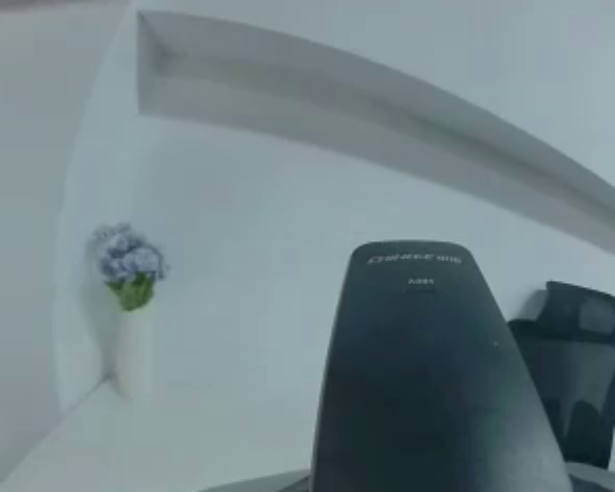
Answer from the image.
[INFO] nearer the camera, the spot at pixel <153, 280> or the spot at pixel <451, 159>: the spot at pixel <153, 280>
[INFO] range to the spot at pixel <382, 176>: 30.5 inches
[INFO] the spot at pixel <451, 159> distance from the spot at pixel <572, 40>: 21.3 inches
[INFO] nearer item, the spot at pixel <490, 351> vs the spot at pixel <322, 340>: the spot at pixel <490, 351>
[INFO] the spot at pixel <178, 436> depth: 28.0 inches
